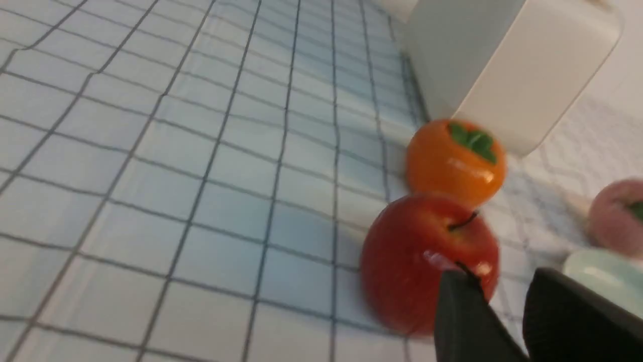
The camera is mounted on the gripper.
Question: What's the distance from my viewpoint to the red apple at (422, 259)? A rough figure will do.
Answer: 23 cm

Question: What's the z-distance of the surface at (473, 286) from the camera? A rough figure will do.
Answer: 10 cm

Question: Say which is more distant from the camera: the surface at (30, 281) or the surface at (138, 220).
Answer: The surface at (138, 220)

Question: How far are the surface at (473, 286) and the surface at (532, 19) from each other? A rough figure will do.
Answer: 36 cm

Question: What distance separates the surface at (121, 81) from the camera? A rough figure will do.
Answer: 34 cm

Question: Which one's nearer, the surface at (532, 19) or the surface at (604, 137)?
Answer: The surface at (532, 19)

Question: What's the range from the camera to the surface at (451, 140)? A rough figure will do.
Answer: 36 cm

